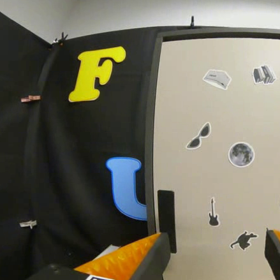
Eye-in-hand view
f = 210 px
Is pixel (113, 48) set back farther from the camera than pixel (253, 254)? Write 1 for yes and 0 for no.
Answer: 1
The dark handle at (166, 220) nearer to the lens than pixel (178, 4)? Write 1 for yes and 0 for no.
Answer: 1
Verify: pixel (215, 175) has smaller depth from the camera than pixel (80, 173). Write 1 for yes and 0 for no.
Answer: 1
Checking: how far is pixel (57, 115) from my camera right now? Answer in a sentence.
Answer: Pixel (57, 115) sits about 99.5 centimetres away.
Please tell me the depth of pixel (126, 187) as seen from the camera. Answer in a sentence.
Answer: It's about 85.6 centimetres away.
